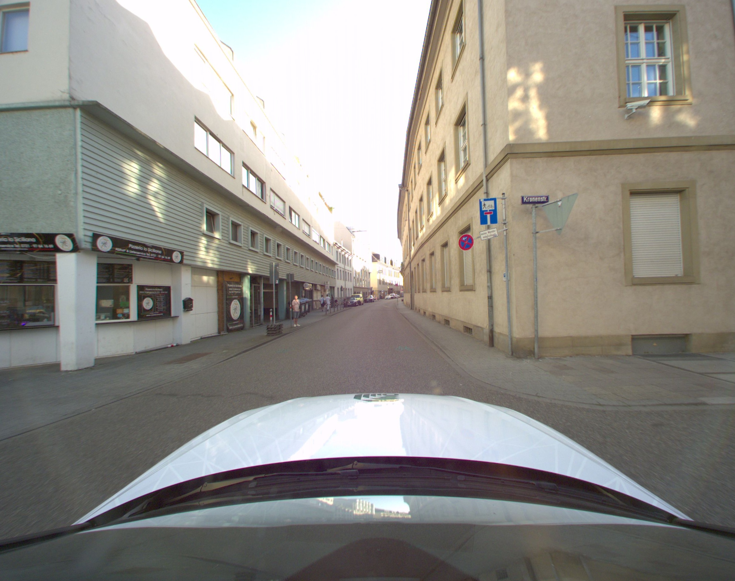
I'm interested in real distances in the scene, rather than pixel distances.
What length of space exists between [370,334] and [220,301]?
294 inches

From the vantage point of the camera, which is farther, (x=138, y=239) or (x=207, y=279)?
(x=207, y=279)

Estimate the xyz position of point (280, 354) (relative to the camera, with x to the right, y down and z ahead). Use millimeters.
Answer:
(-2592, 1809, 7705)

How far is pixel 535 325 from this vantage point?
632 cm

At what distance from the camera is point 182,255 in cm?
987

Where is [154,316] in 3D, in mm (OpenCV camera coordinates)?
(-7474, 947, 9438)

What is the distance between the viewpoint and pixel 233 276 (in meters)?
14.2

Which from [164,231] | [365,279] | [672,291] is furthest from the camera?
[365,279]

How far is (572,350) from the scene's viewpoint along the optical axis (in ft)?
21.2

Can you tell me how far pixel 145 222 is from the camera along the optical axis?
329 inches

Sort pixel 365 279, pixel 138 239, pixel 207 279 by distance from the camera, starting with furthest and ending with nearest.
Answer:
1. pixel 365 279
2. pixel 207 279
3. pixel 138 239

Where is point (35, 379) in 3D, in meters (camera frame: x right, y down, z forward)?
(-7.43, 1.96, 6.05)

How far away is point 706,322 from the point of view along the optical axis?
21.1ft

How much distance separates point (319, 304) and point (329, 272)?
624cm

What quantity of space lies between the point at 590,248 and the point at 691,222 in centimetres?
240

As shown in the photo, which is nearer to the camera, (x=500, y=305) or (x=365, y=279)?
(x=500, y=305)

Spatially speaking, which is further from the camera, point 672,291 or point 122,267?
point 122,267

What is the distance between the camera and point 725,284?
647cm

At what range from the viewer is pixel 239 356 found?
7686 millimetres

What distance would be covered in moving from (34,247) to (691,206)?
618 inches

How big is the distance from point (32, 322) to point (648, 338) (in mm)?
15850

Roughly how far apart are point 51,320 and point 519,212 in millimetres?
13064

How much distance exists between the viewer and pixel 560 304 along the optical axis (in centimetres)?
651
